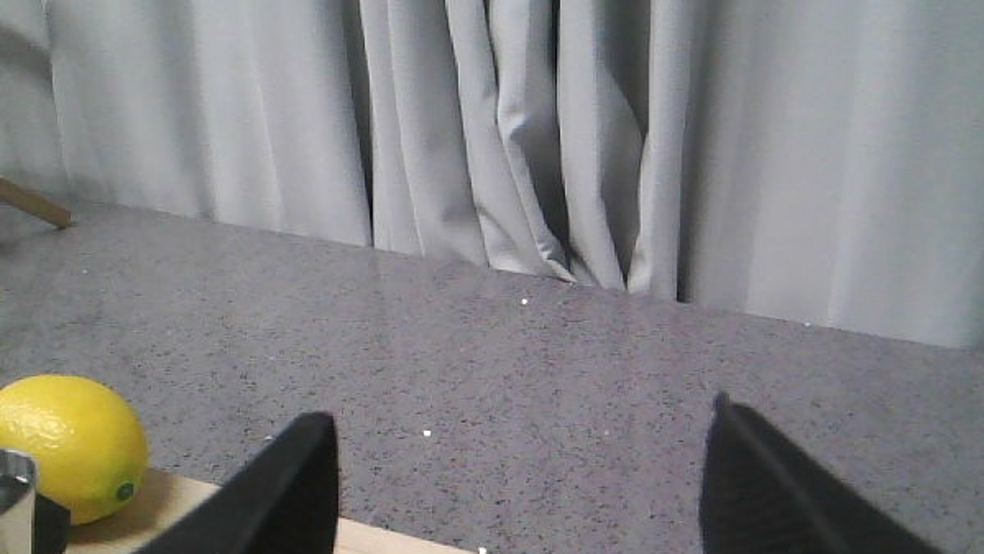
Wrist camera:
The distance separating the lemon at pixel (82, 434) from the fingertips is 319 mm.
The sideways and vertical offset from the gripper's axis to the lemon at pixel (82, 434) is 197 mm to the left and 134 mm down.
